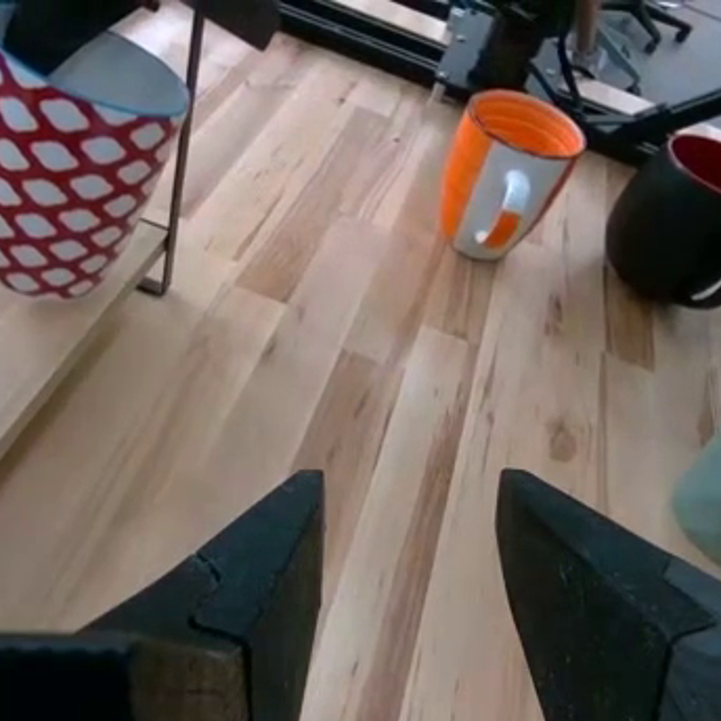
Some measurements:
Operator: If something struck the red-and-white patterned mug at pixel 68,133 on its right as seen in the photo, would the red-and-white patterned mug at pixel 68,133 move toward the middle or the edge of the frame?
Robot: the edge
Operator: Leave the rightmost of the two items and take the other. Which one gets taken, the orange-rimmed white ceramic mug at pixel 525,181 or the red-and-white patterned mug at pixel 68,133?
Robot: the red-and-white patterned mug
Operator: Would turning the camera to the right make the orange-rimmed white ceramic mug at pixel 525,181 drift toward the edge of the frame?
Robot: no
Operator: If a fog effect that thickens with distance were added to this image, which of the orange-rimmed white ceramic mug at pixel 525,181 or the red-and-white patterned mug at pixel 68,133 would stay more clearly visible?
Robot: the red-and-white patterned mug
Operator: Towing the orange-rimmed white ceramic mug at pixel 525,181 and the red-and-white patterned mug at pixel 68,133 away from the lens together, is the red-and-white patterned mug at pixel 68,133 the trailing one?
Robot: yes
